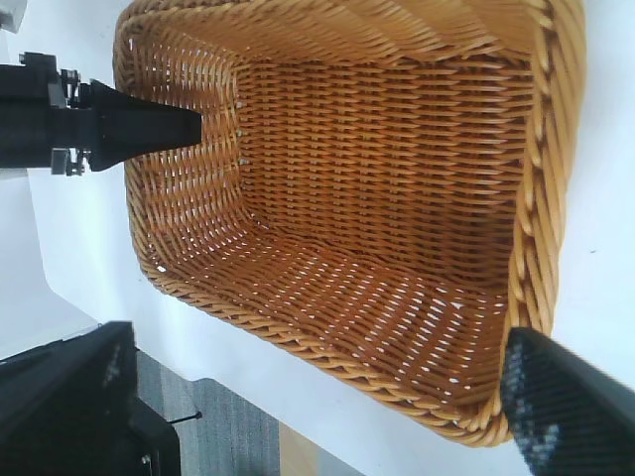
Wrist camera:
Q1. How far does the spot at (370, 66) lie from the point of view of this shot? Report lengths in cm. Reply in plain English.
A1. Its depth is about 29.9 centimeters.

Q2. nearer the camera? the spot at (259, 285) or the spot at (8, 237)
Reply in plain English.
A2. The spot at (259, 285), I think.

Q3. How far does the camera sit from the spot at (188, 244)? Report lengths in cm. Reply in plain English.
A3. Approximately 37.2 centimeters.

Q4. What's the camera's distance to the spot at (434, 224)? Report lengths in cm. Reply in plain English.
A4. The depth is 29.1 centimeters.

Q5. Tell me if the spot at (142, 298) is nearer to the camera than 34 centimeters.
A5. No

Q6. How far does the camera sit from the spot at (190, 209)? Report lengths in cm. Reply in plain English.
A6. It's roughly 37.5 centimeters from the lens.

